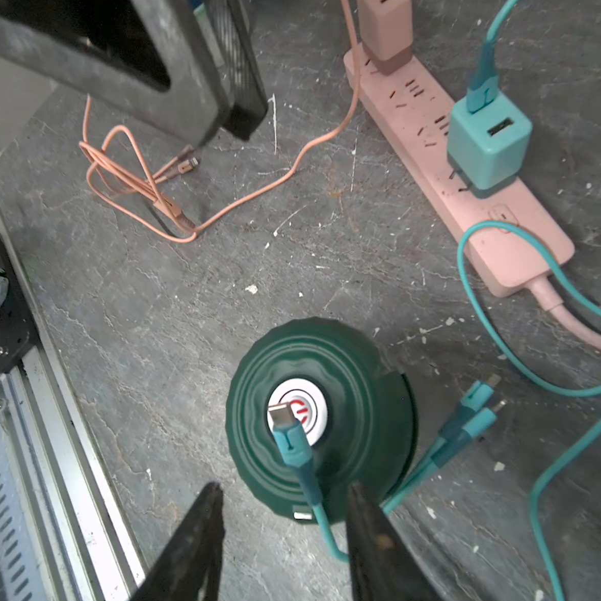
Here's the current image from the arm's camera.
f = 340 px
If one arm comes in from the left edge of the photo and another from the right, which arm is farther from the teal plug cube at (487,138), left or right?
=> left
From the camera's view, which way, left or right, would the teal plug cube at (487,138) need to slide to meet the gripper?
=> left
